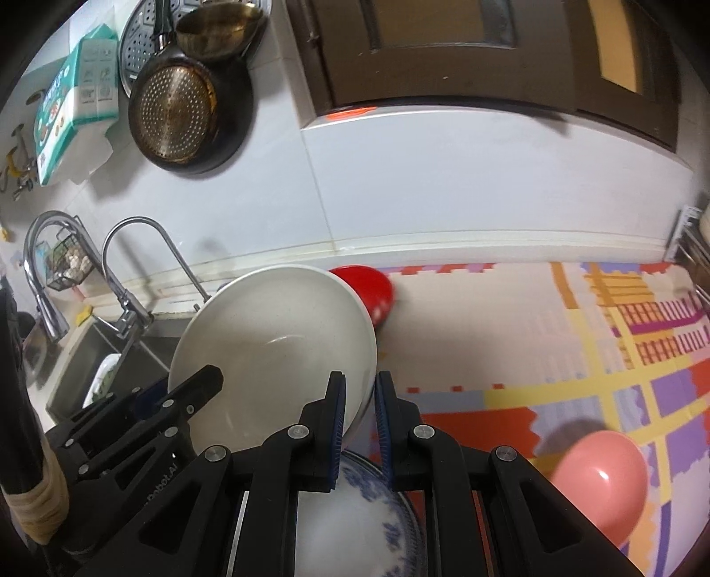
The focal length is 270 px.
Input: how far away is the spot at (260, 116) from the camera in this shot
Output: 0.278 meters
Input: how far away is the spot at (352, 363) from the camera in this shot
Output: 0.141 meters
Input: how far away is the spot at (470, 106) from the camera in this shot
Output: 0.255 meters
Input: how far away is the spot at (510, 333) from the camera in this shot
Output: 0.312 meters
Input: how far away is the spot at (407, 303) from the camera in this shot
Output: 0.377 meters
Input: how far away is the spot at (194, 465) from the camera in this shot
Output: 0.055 meters
